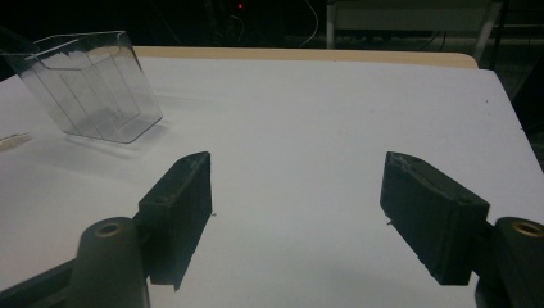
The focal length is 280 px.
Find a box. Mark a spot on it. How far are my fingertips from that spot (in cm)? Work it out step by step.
Where the fingertips would meet: pixel (293, 169), depth ~ 11.2 cm
Box: pixel (96, 90), depth ~ 27.3 cm
Ahead = object depth - fingertip depth = 27.3 - 11.2 = 16.1 cm
Right of the fingertips ~ -18.1 cm
Down from the fingertips ~ -6.9 cm
Distance = sqrt(ahead**2 + right**2 + down**2) = sqrt(16.1**2 + (-18.1)**2 + (-6.9)**2) = 25.2 cm
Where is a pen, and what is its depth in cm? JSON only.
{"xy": [13, 139], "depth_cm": 36.3}
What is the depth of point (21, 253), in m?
0.228
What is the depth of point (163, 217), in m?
0.066
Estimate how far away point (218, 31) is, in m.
1.723
